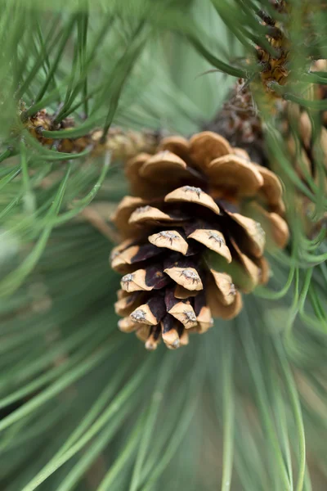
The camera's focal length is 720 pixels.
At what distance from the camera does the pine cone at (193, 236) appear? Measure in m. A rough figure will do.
0.20 m
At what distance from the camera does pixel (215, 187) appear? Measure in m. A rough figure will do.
0.22 m
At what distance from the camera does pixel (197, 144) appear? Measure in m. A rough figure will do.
0.21 m
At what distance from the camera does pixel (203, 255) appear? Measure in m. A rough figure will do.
0.21 m
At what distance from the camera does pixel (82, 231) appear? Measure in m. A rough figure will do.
0.27 m
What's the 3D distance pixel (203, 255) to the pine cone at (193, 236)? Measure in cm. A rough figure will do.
1 cm
